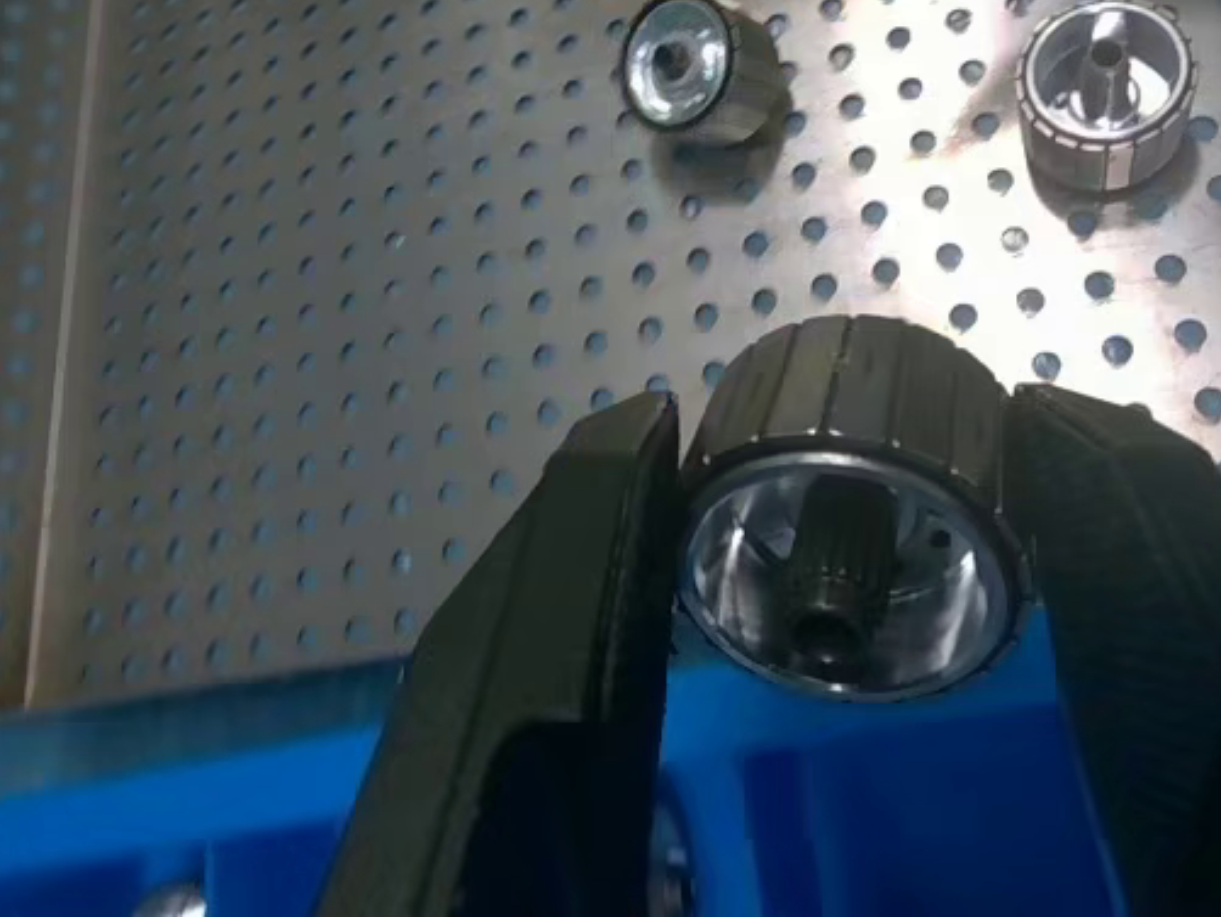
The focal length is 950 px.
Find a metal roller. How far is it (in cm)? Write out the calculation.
Location: (850, 524)
Endpoints: (853, 319), (853, 696)
Apparent size = 696 - 319 = 377 px
Actual size ≈ 4.0 cm
Distance from the camera = focal length × actual size / apparent size = 950 × 4.0 / 377 = 10.1 cm
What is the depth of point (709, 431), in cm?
9.9
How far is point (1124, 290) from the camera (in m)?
0.211
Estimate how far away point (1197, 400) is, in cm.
20.0
